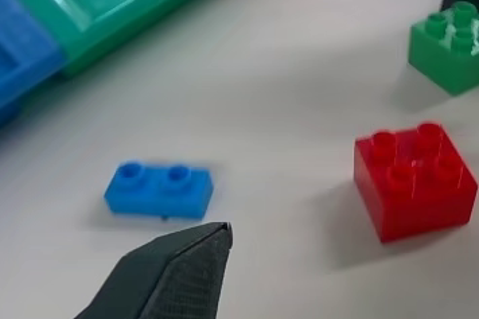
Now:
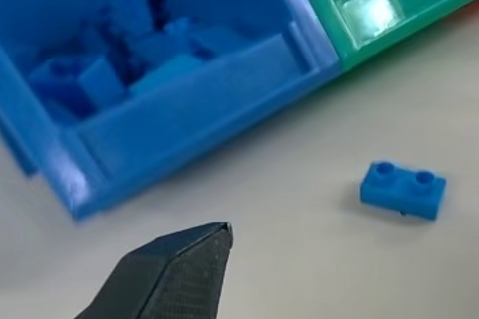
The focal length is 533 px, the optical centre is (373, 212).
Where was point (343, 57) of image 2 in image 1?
[64, 43]
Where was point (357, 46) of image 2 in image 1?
[83, 28]
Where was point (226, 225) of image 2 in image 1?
on the gripper
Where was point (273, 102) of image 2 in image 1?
out of view
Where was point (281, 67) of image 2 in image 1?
out of view
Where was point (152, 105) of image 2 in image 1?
out of view
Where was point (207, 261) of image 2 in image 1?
on the gripper
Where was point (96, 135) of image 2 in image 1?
out of view
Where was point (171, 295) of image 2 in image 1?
on the gripper
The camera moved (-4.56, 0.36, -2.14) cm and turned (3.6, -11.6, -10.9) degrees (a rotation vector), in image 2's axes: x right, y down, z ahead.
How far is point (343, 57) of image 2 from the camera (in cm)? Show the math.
Match in image 1: (64, 43)
Lens distortion: too large to triangulate
Depth ≈ 23.4 cm
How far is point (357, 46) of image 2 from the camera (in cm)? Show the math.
Match in image 1: (83, 28)
Lens distortion: too large to triangulate
Depth ≈ 24.0 cm
